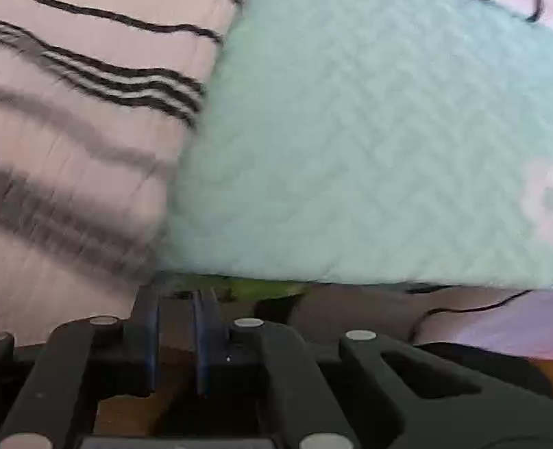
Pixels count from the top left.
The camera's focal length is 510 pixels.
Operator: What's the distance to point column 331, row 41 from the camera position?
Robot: 11.2 in
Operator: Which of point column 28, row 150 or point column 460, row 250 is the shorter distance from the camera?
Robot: point column 28, row 150
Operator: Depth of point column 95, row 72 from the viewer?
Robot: 9.2 in
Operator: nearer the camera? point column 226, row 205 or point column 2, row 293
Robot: point column 2, row 293
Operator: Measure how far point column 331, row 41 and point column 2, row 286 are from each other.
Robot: 8.6 in
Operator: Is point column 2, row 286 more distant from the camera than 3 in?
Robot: yes
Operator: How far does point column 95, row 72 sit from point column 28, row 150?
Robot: 2.1 in
